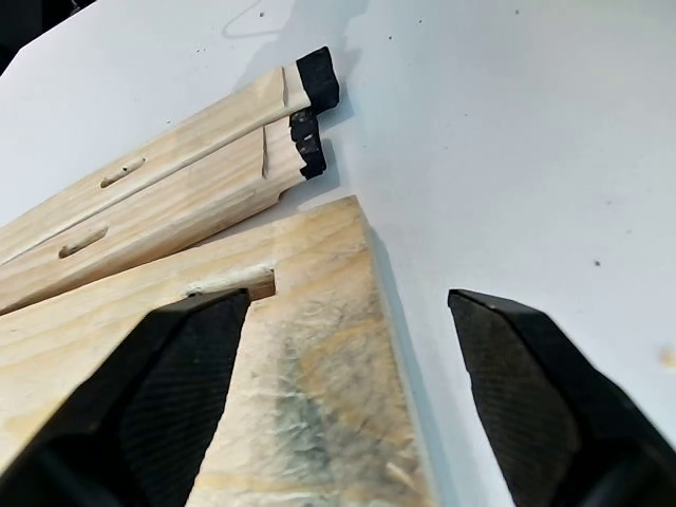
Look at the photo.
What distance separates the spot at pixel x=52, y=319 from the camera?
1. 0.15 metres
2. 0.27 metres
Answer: 1
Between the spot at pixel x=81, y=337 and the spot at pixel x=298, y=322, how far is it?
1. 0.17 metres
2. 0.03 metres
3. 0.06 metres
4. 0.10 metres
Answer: 4
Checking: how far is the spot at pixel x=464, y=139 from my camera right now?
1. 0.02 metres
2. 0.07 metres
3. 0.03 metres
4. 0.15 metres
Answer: 4
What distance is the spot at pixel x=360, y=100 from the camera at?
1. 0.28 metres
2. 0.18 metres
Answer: 2
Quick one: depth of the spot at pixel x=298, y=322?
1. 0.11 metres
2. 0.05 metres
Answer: 1
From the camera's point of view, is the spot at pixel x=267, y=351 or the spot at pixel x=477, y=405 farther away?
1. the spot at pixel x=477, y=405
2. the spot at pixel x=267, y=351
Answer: 2
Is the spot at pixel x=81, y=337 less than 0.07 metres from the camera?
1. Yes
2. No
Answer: 2
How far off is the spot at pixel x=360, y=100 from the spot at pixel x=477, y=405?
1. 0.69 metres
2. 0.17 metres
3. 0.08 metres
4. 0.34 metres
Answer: 2
